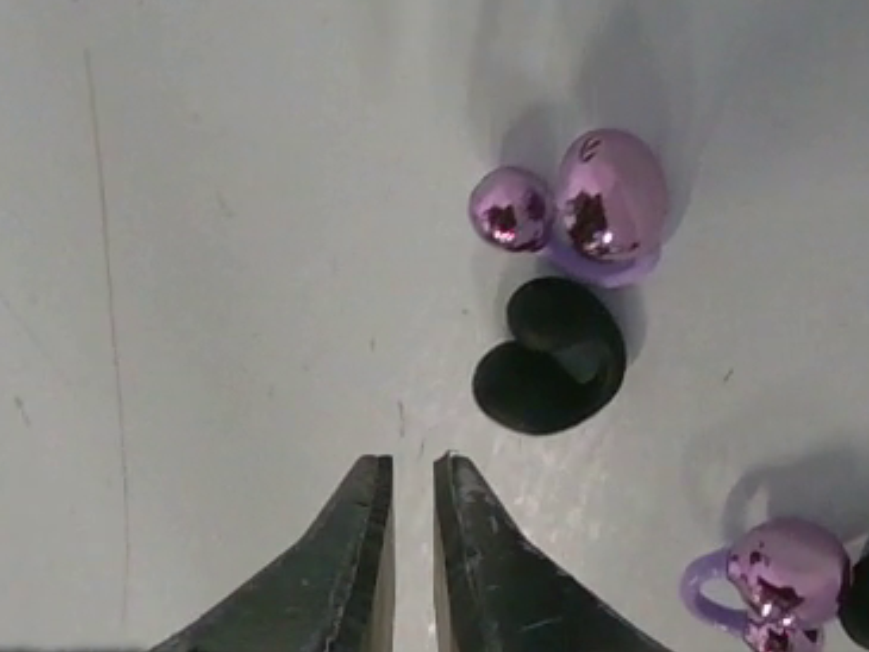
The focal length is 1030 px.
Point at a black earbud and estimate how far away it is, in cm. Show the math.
Location: (546, 377)
Endpoints: (522, 432), (589, 293)
Span in the image = √((589 − 522)² + (432 − 293)²) = 154 px
Physical span ≈ 2.6 cm
Depth = focal length × physical span / span in the image = 1030 × 2.6 / 154 = 17.4 cm
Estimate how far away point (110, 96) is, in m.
0.184
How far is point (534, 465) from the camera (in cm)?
18.8
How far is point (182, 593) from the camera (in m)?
0.261
